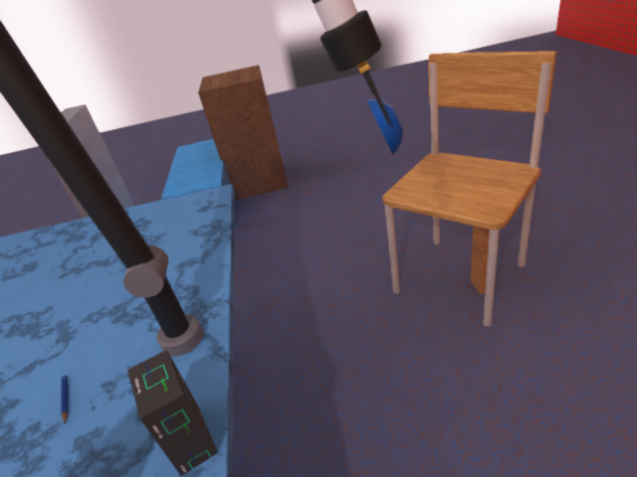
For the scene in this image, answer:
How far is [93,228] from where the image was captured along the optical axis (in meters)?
1.321

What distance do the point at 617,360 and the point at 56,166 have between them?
1606mm

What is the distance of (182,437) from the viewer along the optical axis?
58.7cm

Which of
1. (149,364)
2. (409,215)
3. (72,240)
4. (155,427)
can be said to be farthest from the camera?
(409,215)

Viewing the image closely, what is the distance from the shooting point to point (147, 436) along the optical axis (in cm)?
68.2

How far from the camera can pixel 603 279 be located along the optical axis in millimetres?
1643

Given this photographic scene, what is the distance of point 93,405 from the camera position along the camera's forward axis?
2.467 feet

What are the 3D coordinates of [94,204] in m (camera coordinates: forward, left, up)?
(0.638, 0.338, 0.052)

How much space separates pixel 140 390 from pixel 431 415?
1.007 m

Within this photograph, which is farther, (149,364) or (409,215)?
(409,215)

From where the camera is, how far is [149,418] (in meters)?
0.543

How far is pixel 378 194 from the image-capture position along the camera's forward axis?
8.130 ft

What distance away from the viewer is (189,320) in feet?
2.756

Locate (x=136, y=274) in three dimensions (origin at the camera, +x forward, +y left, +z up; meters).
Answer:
(0.705, 0.302, -0.060)

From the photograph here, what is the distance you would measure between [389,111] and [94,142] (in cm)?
168.3

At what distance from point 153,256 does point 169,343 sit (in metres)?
0.178

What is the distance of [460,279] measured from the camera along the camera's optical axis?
1.779m

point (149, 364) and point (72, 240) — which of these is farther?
point (72, 240)

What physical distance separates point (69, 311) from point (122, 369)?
0.286 m

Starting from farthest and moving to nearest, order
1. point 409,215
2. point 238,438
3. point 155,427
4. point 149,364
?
point 409,215 > point 238,438 > point 149,364 > point 155,427

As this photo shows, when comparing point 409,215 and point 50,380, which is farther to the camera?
point 409,215

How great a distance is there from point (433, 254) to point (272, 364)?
0.880m

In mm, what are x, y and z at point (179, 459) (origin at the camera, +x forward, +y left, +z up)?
(602, 197, -314)
